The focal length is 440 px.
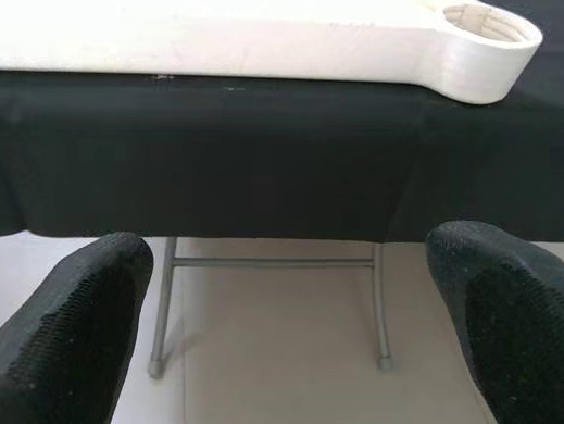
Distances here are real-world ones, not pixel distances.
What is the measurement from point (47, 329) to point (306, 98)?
0.594ft

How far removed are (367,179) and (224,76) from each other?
9.6 centimetres

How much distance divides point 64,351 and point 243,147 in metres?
0.17

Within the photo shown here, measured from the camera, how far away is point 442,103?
0.750 ft

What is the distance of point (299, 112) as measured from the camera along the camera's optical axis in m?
0.22

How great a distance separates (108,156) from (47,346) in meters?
0.18

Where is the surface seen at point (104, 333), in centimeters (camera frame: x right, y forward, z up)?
(-2.9, 7.3, -2.0)

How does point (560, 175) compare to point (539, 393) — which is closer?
point (539, 393)

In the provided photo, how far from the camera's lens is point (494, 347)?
7.9 cm

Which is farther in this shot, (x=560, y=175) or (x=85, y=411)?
(x=560, y=175)

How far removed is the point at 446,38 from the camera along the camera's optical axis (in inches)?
8.81

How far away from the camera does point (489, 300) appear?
8.1 cm

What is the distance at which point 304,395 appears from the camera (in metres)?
0.86

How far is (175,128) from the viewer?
0.704 ft

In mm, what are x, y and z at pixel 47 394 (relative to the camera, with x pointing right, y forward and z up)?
(-31, 58, -24)

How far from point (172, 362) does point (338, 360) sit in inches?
13.14

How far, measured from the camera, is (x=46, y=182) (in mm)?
229

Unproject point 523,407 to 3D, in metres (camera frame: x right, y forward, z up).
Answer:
(0.038, 0.072, -0.031)

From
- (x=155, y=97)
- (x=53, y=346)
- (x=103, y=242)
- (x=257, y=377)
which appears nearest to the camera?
(x=53, y=346)

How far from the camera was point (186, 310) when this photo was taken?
951mm

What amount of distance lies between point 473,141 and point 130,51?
7.13 inches

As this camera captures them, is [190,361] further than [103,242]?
Yes

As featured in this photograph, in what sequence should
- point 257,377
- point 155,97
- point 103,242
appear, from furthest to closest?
point 257,377 > point 155,97 > point 103,242
